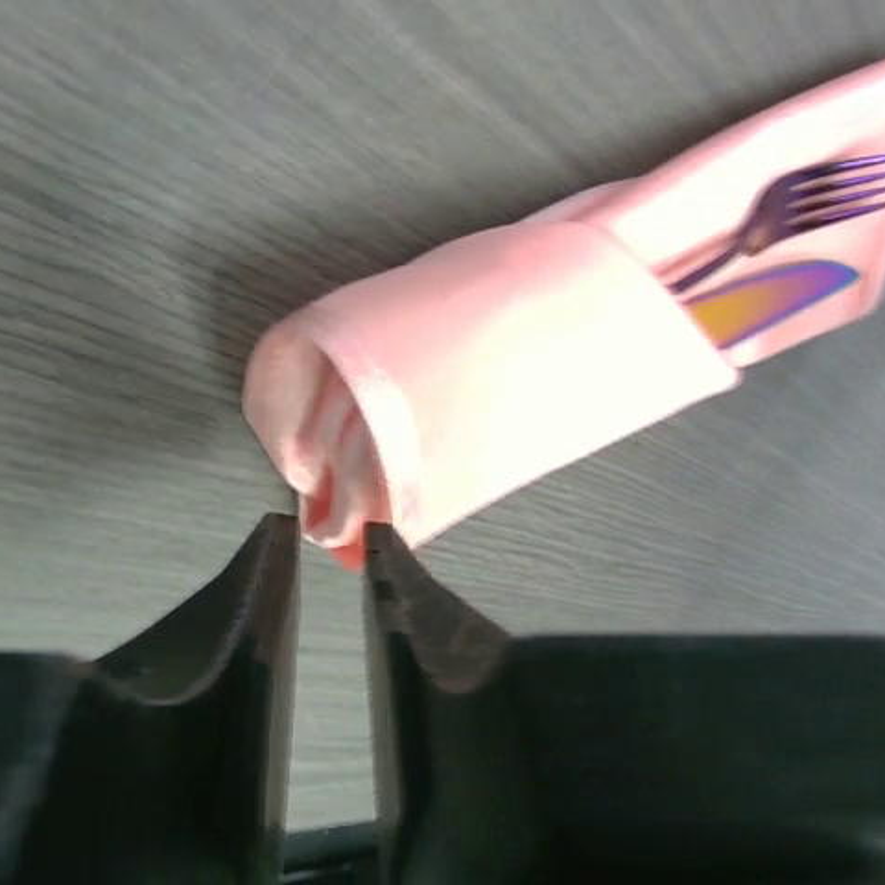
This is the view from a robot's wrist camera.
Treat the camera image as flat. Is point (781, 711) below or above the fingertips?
Below.
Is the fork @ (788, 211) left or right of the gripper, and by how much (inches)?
6in right.
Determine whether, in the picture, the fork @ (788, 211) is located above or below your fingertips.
Above.
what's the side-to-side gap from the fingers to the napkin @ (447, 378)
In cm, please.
2cm right.
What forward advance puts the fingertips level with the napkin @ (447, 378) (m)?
0.02m.
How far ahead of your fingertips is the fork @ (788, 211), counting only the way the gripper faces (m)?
0.12m.
